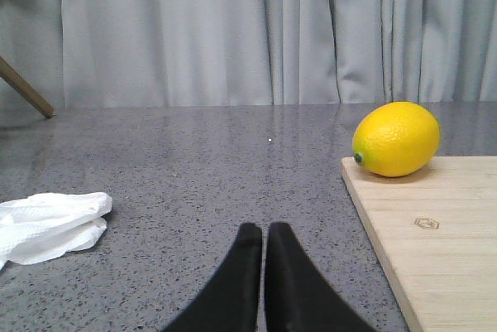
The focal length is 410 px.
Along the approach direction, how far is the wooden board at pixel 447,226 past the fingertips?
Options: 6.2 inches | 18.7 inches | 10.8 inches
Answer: 6.2 inches
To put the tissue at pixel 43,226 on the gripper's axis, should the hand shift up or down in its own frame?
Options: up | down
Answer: down
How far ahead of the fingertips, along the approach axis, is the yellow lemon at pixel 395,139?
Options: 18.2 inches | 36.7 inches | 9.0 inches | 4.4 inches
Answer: 9.0 inches
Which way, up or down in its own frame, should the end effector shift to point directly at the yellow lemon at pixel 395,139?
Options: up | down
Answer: down
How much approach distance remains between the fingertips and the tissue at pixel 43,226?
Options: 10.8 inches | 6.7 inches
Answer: 6.7 inches
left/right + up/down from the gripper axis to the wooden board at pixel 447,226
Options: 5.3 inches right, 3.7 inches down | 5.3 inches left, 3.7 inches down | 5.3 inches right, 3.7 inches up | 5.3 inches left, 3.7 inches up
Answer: 5.3 inches right, 3.7 inches down
